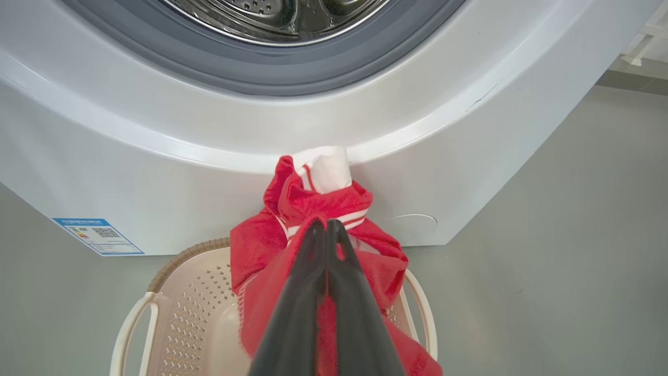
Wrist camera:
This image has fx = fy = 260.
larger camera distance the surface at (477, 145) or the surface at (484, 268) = The surface at (484, 268).
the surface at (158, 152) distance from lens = 22.9 cm.
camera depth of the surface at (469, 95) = 22.4 cm.
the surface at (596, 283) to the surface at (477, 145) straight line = 43.2 cm.
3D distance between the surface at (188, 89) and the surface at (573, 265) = 66.4 cm.
